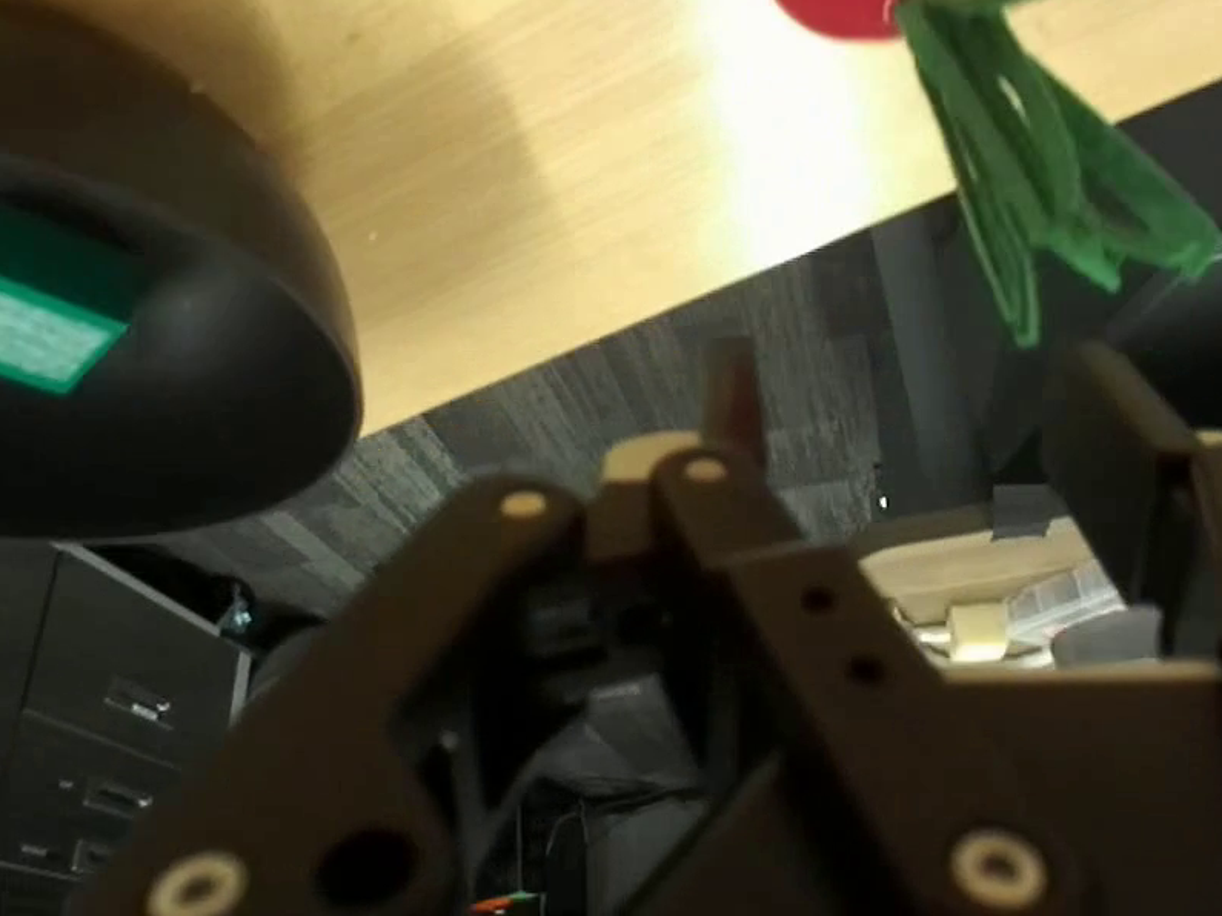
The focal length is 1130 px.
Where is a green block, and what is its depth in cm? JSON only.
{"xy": [36, 288], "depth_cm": 29.0}
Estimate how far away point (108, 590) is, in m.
2.074
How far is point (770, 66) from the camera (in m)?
0.281
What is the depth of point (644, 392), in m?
1.854
